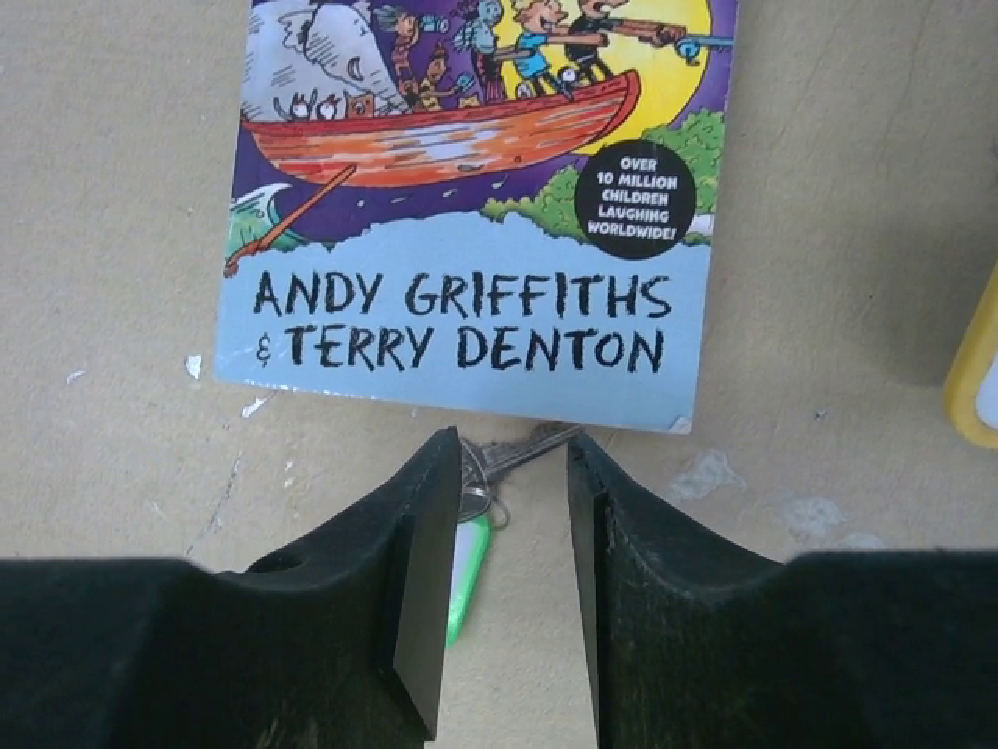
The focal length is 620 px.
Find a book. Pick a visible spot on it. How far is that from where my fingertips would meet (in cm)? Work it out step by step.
Where the fingertips would meet: at (504, 447), depth ≈ 15.0 cm
Book: at (476, 180), depth ≈ 16.2 cm
Ahead = object depth - fingertip depth = 16.2 - 15.0 = 1.2 cm
Right of the fingertips ≈ -0.8 cm
Down from the fingertips ≈ -6.9 cm
Total distance = √(ahead² + right² + down²) = √(1.2² + (-0.8)² + (-6.9)²) = 7.0 cm
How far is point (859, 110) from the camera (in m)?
0.18
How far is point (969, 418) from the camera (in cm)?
15.3
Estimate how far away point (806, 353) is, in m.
0.18
